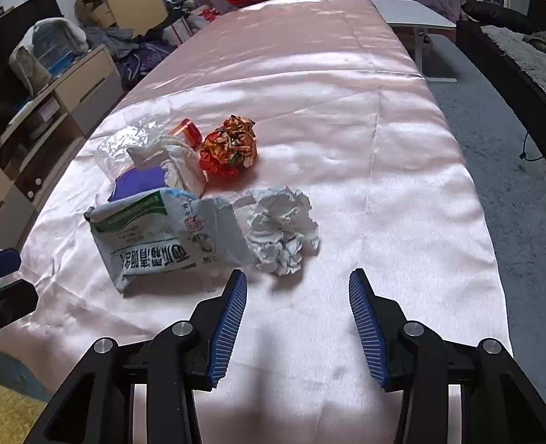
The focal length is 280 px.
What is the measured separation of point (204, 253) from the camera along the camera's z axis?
0.499ft

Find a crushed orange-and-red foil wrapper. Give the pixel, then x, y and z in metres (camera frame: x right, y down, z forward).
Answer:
(229, 146), at (-0.033, -0.056, 0.201)

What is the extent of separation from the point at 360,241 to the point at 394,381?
0.368 feet

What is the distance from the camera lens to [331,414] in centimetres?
11.1

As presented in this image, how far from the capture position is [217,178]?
0.23 meters

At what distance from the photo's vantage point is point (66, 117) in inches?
44.78

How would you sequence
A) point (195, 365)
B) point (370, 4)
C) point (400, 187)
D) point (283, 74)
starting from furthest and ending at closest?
point (370, 4), point (283, 74), point (400, 187), point (195, 365)

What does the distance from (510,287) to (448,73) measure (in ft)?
3.23

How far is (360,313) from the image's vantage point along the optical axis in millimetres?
100

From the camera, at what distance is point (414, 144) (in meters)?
0.20

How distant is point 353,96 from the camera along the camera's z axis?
0.844 ft

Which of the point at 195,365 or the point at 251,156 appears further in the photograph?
the point at 251,156

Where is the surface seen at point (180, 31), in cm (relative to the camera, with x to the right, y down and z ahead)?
(-73.3, -141.4, 163.0)

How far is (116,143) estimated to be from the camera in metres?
0.26

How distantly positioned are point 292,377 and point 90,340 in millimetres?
161

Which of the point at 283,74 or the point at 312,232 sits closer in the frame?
the point at 312,232

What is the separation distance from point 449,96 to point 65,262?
1186 mm

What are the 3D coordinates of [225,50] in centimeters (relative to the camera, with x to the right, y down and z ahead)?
(-10.0, -33.0, 45.6)
